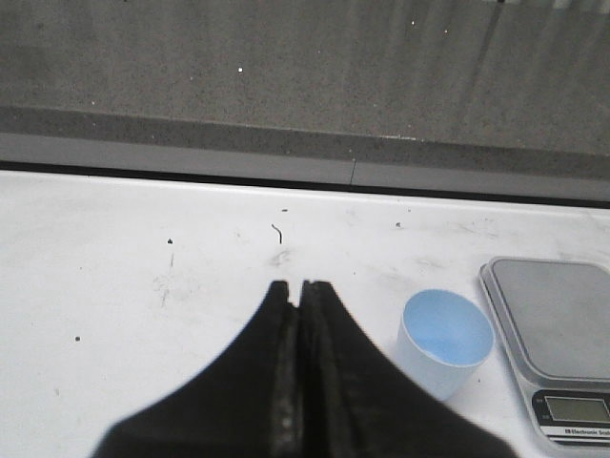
Which is nearer in depth, the spot at pixel (144, 398) or the spot at pixel (107, 263)?
Options: the spot at pixel (144, 398) | the spot at pixel (107, 263)
the spot at pixel (144, 398)
Depth of the spot at pixel (157, 337) from the viewer?
Options: 25 centimeters | 45 centimeters
45 centimeters
Guess how far the spot at pixel (376, 44) is from the lens.
Options: 82 centimeters | 54 centimeters
82 centimeters
Tell me how far into the scene the spot at pixel (364, 326) sits, measured from the camera.
Options: 48 centimeters | 12 centimeters | 6 centimeters | 24 centimeters
48 centimeters
Estimate how far from the lens the spot at pixel (166, 343) is.
Options: 44 centimeters | 25 centimeters | 14 centimeters | 79 centimeters
44 centimeters
Depth of the spot at pixel (90, 310) from the viewer?
Options: 31 centimeters | 46 centimeters | 13 centimeters | 20 centimeters
46 centimeters
